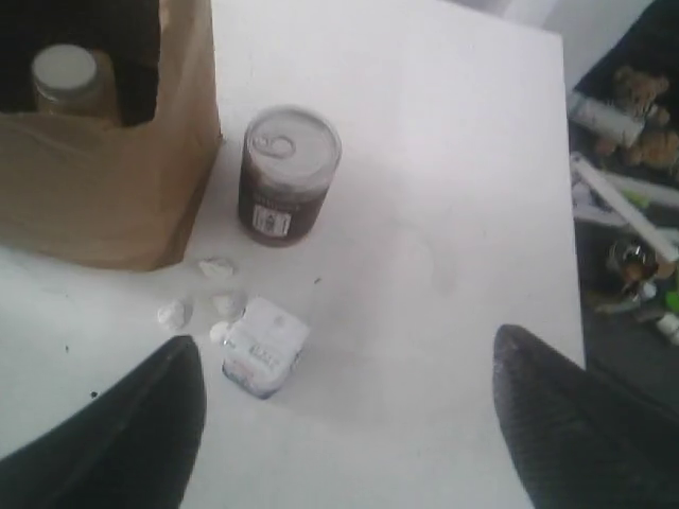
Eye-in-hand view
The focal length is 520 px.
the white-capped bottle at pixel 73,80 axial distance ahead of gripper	23.8 cm
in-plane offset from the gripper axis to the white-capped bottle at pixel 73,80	Left 16.2 cm, up 4.8 cm
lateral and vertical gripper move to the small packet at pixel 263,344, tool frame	Left 4.7 cm, down 11.2 cm
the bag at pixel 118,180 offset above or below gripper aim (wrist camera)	Up 0.3 cm
